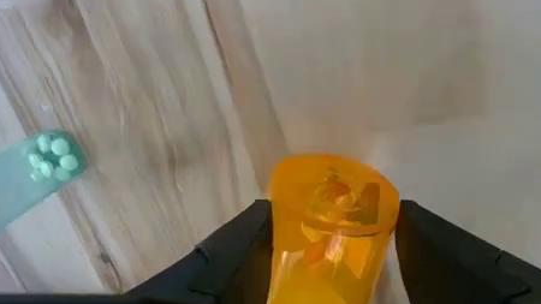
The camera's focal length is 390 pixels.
A straight line from the surface at (x=140, y=115) to the surface at (x=107, y=272) would be 0.08 meters long.
The 3D distance between the orange bottle seen at (x=325, y=248) and the surface at (x=261, y=300) comes to 0.02 meters.
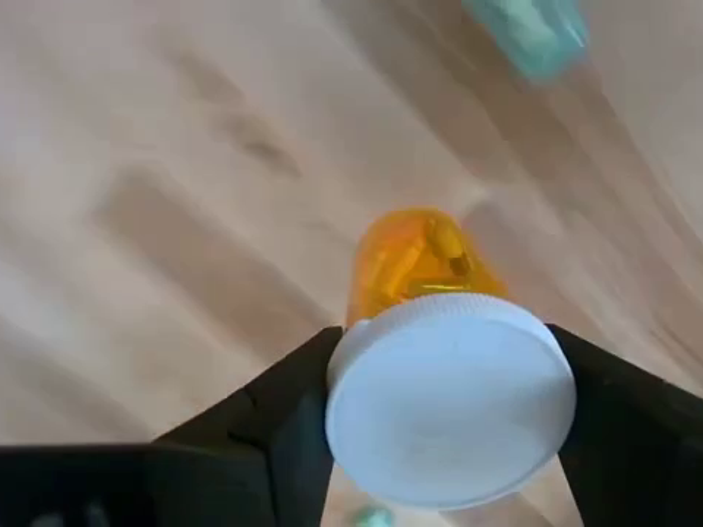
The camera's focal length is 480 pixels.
A straight line from the white cap seen at (x=451, y=398) to the counter seen at (x=97, y=191) would be 0.19 meters long.
The 3D distance between the surface at (x=139, y=152) and the surface at (x=248, y=116) comes to 0.05 meters.
